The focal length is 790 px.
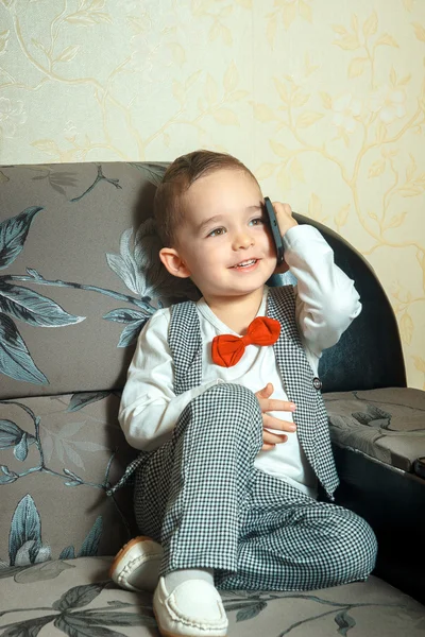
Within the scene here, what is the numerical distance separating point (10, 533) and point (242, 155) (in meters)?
0.94

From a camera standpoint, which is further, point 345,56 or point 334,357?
point 345,56

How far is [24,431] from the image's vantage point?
1.28 meters

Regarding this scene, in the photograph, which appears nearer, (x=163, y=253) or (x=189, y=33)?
(x=163, y=253)

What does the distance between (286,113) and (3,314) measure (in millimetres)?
808

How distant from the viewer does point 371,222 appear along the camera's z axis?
185 centimetres

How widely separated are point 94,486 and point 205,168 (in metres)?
0.57

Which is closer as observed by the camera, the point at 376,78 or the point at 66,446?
the point at 66,446

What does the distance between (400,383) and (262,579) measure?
549 millimetres

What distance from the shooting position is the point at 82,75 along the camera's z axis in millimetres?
1620

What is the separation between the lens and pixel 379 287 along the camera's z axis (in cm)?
148

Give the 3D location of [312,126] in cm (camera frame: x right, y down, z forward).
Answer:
(23, -43, 177)

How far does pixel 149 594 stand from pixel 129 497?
0.24m

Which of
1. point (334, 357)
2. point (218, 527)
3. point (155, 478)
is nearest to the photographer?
point (218, 527)

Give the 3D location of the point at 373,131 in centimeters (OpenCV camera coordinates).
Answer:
(37, -43, 181)

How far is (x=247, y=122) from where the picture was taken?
173 centimetres

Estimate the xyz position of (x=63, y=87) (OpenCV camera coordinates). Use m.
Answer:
(-0.31, -0.48, 1.62)

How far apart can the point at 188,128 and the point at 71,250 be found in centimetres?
48

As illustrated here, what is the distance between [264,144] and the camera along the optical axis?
5.74 feet

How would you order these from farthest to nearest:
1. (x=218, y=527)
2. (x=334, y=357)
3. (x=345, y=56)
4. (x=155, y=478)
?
(x=345, y=56) > (x=334, y=357) > (x=155, y=478) > (x=218, y=527)

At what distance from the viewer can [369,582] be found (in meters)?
1.08

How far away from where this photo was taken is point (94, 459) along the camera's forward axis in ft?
4.21

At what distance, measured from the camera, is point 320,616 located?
3.14 ft
